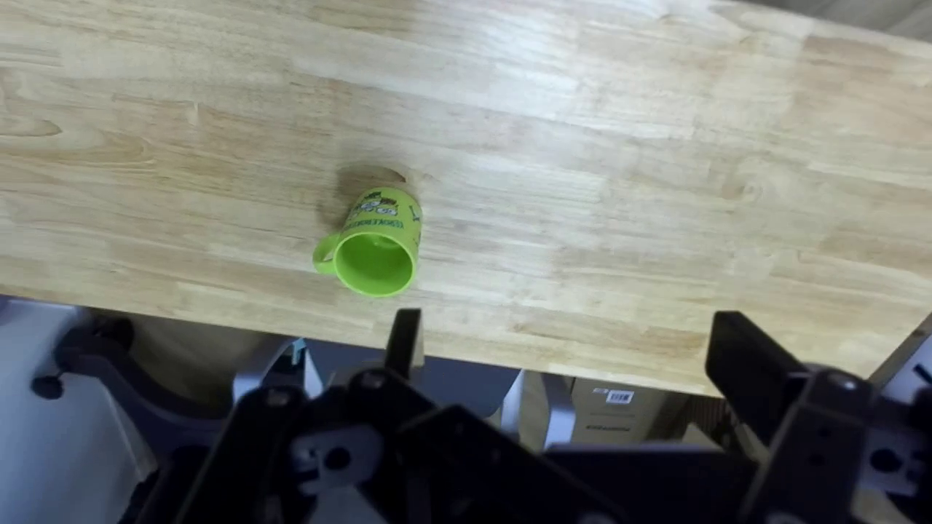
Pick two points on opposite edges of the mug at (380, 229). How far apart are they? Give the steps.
True span ≈ 12.2 cm
Edges: (351, 288), (401, 191)
Span in the image = √((401 − 351)² + (288 − 191)²) = 109 px
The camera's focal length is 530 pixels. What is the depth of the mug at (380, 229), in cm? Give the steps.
Distance = focal length × true span ÷ span in the image = 530 × 12.2 ÷ 109 = 59.3 cm
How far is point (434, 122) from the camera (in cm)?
55.8
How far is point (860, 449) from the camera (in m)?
0.09
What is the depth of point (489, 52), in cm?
51.4
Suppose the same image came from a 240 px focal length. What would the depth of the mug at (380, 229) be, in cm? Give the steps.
Distance = focal length × true span ÷ span in the image = 240 × 12.2 ÷ 109 = 26.9 cm
